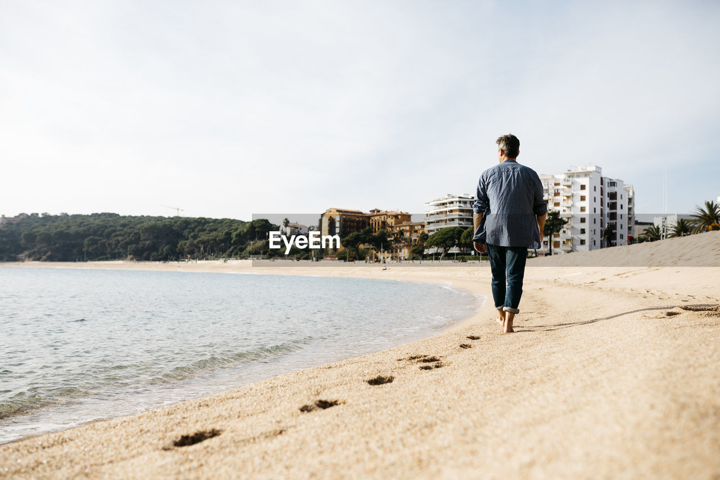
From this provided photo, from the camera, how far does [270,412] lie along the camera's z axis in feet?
8.85

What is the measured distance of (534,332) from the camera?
15.8ft

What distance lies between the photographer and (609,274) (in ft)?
60.4

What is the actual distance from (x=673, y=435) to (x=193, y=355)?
6.74 metres

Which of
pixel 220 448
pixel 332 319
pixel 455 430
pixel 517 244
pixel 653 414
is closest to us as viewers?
pixel 653 414

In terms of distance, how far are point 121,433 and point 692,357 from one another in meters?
3.35

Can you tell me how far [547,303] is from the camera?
10.2m

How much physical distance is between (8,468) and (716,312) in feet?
20.4

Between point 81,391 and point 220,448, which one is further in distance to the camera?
point 81,391

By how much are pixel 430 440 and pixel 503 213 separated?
327 centimetres

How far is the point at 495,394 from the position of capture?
2246mm

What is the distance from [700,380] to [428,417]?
3.81 ft

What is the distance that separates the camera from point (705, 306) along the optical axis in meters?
5.28

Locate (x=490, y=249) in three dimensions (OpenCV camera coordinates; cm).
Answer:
(155, 11, 475)

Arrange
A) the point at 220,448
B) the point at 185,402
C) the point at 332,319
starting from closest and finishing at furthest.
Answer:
the point at 220,448
the point at 185,402
the point at 332,319

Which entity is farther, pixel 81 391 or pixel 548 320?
pixel 548 320

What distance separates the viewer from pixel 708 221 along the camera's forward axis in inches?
1416

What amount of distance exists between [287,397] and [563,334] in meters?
3.02

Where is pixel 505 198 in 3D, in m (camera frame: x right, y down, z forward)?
(1.62, -0.47, 4.49)

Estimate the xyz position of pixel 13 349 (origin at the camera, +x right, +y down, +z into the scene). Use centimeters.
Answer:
(-677, 213, 786)

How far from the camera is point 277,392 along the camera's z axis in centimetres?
335

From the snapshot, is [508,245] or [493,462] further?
[508,245]

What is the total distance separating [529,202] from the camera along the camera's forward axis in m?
4.51
